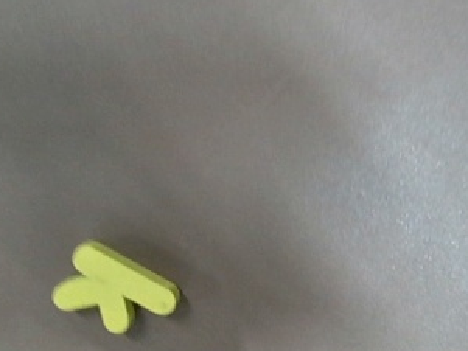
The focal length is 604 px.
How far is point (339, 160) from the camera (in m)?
0.177
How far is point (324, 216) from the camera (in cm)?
18.0
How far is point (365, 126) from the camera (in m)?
0.176
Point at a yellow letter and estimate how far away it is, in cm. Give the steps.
Location: (115, 286)
Opposite edges: (102, 321), (135, 261)
Apparent size = √((135 − 102)² + (321 − 261)²) = 68 px
Actual size ≈ 2.1 cm
Distance from the camera = focal length × actual size / apparent size = 604 × 2.1 / 68 = 18.7 cm
